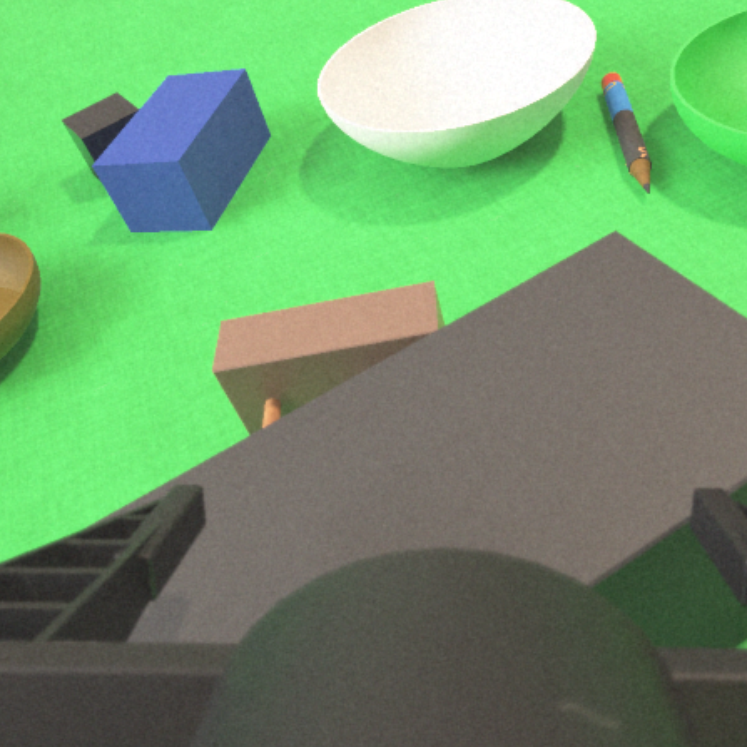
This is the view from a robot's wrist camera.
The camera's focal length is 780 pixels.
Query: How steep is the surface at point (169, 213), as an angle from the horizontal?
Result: Approximately 90°
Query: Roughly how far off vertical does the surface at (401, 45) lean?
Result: Approximately 33°
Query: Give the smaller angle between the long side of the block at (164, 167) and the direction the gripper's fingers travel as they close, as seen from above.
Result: Approximately 78°
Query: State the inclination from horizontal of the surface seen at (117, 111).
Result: Approximately 1°
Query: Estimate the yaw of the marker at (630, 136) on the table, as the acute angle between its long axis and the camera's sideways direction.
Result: Approximately 88°
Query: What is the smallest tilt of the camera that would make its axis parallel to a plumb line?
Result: Approximately 46°
